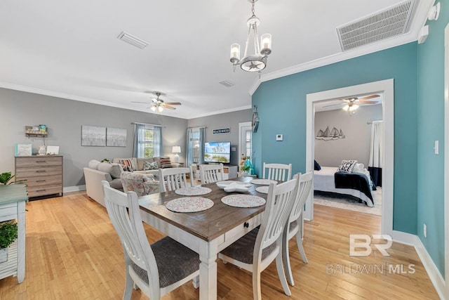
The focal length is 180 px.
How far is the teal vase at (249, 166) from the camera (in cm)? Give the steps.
Edges: (246, 157), (251, 174)
Physical size: about 39.9 cm
Apparent size = sqrt((251 - 246)^2 + (174 - 157)^2) = 18 px
Depth = focal length * physical size / apparent size = 180 * 39.9 / 18 = 399.0 cm
